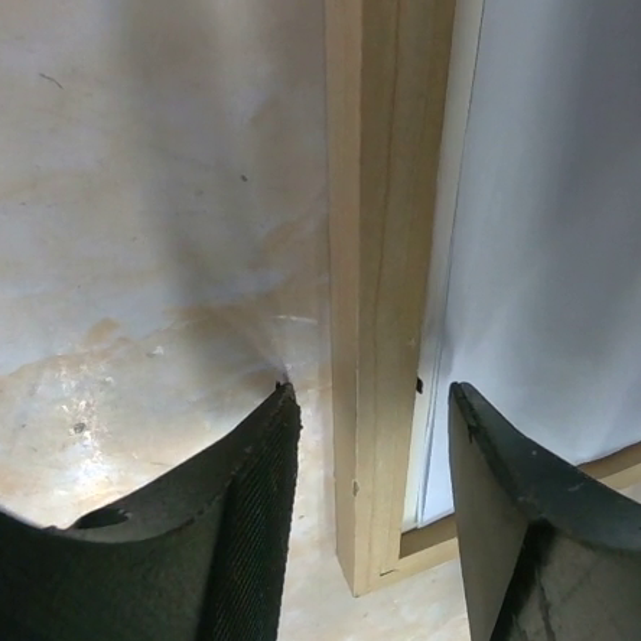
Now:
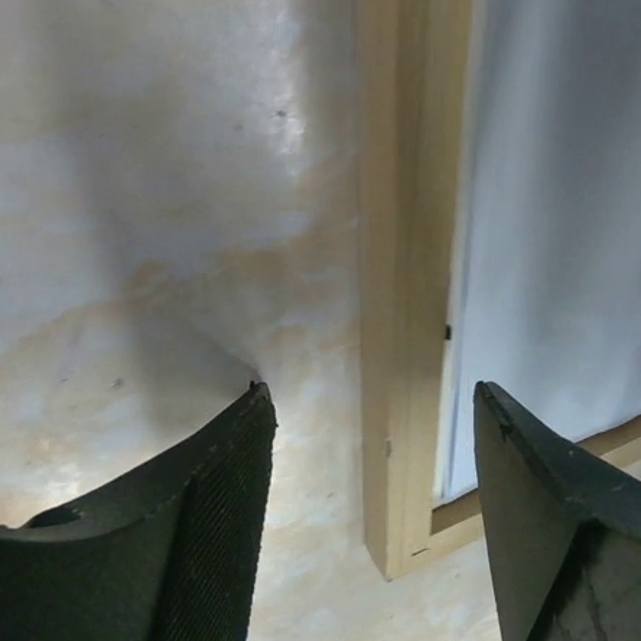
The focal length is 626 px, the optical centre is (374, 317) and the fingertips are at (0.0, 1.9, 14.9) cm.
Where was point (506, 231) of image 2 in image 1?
[488, 285]
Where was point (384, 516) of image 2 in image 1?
[352, 540]
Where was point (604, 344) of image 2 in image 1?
[592, 383]
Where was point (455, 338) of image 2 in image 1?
[430, 385]
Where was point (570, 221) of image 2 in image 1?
[559, 266]
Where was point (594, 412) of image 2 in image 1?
[578, 446]
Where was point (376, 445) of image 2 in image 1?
[345, 480]
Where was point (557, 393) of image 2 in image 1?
[538, 430]
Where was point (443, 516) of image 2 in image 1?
[414, 540]
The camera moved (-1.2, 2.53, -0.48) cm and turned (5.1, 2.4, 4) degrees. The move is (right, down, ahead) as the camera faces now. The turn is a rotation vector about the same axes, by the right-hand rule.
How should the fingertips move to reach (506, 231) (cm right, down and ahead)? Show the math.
Same point in image 1: (488, 285)
Lens distortion: small
Corrected for the turn = (488, 285) rotated by (-5.1, -2.4, -4) degrees = (460, 334)
Shift in y = 334 − 231 = 103 px
Pixels from centre = 334 − 317 = 17 px
Depth = (focal length × move down − pixels from centre × move ahead) ÷ shift = (626 × 2.53 − 17 × (-0.48)) ÷ 103 = (1583.78 − (-8.16)) ÷ 103 = 1591.94 ÷ 103 = 15.5 cm
Right of the camera = (x − centre x) × depth ÷ focal length = (506 − 374) × 15.5 ÷ 626 = 3.3 cm
Down from the camera = (y − centre y) × depth ÷ focal length = (231 − 317) × 15.5 ÷ 626 = -2.1 cm
Offset = (right, down, depth) − fingertips = (3.3, -2.1, 15.5) − (0.0, 1.9, 14.9) = (3.3, -4.0, 0.6) cm
Between the fingers? no
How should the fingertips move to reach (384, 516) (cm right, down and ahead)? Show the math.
Same point in image 1: (352, 540)
Lens distortion: small
Corrected for the turn = (352, 540) rotated by (-5.1, -2.4, -4) degrees = (343, 607)
Shift in y = 607 − 516 = 91 px
Pixels from centre = 607 − 317 = 290 px
Depth = (focal length × move down − pixels from centre × move ahead) ÷ shift = (626 × 2.53 − 290 × (-0.48)) ÷ 91 = (1583.78 − (-139.2)) ÷ 91 = 1722.98 ÷ 91 = 18.9 cm
Right of the camera = (x − centre x) × depth ÷ focal length = (384 − 374) × 18.9 ÷ 626 = 0.3 cm
Down from the camera = (y − centre y) × depth ÷ focal length = (516 − 317) × 18.9 ÷ 626 = 6.0 cm
Offset = (right, down, depth) − fingertips = (0.3, 6.0, 18.9) − (0.0, 1.9, 14.9) = (0.3, 4.1, 4.0) cm
Between the fingers? no
